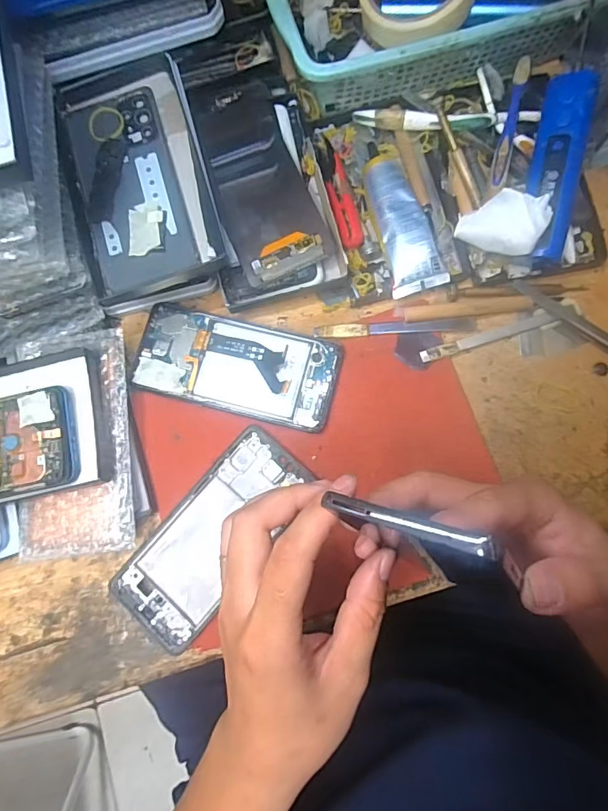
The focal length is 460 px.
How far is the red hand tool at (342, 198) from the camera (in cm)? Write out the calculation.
Edge pixels: (321, 131), (356, 249)
Actual size across the line of sight ≈ 10.4 cm
Apparent size = √((356 − 321)² + (249 − 131)²) = 123 px
Depth = focal length × actual size ÷ apparent size = 460 × 10.4 ÷ 123 = 38.9 cm
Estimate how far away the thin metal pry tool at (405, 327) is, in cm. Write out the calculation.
Edge pixels: (314, 333), (475, 324)
Actual size across the line of sight ≈ 13.1 cm
Apparent size = √((475 − 314)² + (333 − 324)²) = 161 px
Depth = focal length × actual size ÷ apparent size = 460 × 13.1 ÷ 161 = 37.4 cm
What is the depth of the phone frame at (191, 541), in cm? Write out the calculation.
Edge pixels: (292, 455), (141, 625)
Actual size across the line of sight ≈ 17.1 cm
Apparent size = √((292 − 141)² + (625 − 455)²) = 227 px
Depth = focal length × actual size ÷ apparent size = 460 × 17.1 ÷ 227 = 34.7 cm
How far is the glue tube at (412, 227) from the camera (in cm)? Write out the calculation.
Edge pixels: (377, 155), (423, 291)
Actual size across the line of sight ≈ 11.9 cm
Apparent size = √((423 − 377)² + (291 − 155)²) = 144 px
Depth = focal length × actual size ÷ apparent size = 460 × 11.9 ÷ 144 = 38.0 cm
